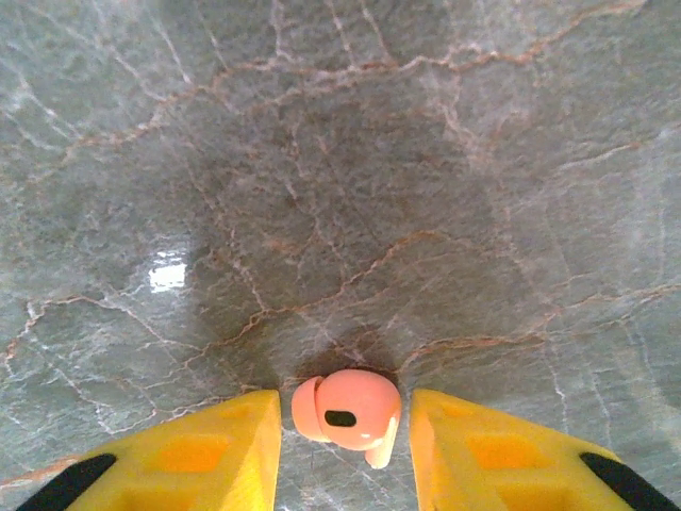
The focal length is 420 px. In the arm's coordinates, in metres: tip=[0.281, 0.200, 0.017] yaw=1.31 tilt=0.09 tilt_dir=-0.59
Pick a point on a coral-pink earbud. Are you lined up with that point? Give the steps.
Coral-pink earbud: pixel (348, 409)
Spot straight below the gripper: (346, 408)
Error right in the picture ≈ 0.000 m
Error up in the picture ≈ 0.010 m
Picture right, in the arm's axes = (cos(yaw), sin(yaw)) = (cos(1.31), sin(1.31)) = (0.258, 0.966)
Picture up, in the arm's axes = (-sin(yaw), cos(yaw)) = (-0.966, 0.258)
Move = error right × picture right + error up × picture up = 0.000 × (0.258, 0.966) + 0.010 × (-0.966, 0.258) = (-0.010, 0.003) m
Goal = tip + move = (0.281, 0.200) + (-0.010, 0.003) = (0.271, 0.203) m
Distance to move = √((-0.010)² + 0.003²) = 0.010 m
Lined up (within 0.02 m)? 0.010 < 0.02, so yes
